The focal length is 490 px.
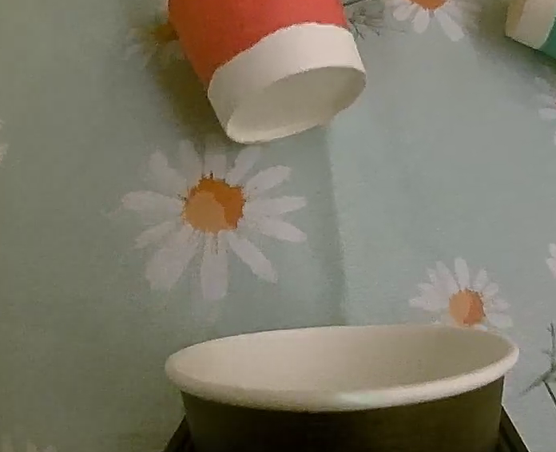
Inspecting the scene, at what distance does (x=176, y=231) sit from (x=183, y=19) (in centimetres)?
7.8

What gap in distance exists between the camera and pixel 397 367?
128 mm

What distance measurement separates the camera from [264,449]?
2.82 inches

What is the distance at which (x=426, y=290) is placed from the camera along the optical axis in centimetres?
17.7

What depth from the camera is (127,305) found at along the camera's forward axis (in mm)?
171

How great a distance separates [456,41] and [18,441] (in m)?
0.258

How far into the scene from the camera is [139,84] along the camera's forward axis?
203 millimetres

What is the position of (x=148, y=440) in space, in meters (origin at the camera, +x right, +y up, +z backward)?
(-0.047, -0.072, -0.155)

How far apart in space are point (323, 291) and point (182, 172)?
0.071 metres

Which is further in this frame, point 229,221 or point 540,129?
point 540,129

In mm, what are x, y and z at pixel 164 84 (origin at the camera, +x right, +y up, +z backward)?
(-50, 61, -203)

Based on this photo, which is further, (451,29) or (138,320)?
(451,29)

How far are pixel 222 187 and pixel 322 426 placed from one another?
0.131 meters

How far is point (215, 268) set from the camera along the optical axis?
17.7cm

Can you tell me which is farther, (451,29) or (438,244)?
(451,29)

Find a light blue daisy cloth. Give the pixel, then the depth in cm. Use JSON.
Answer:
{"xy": [68, 235], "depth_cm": 17.9}

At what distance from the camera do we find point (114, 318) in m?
0.169

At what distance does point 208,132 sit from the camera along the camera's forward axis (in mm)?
196

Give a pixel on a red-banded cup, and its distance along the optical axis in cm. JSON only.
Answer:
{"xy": [260, 3], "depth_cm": 15.0}
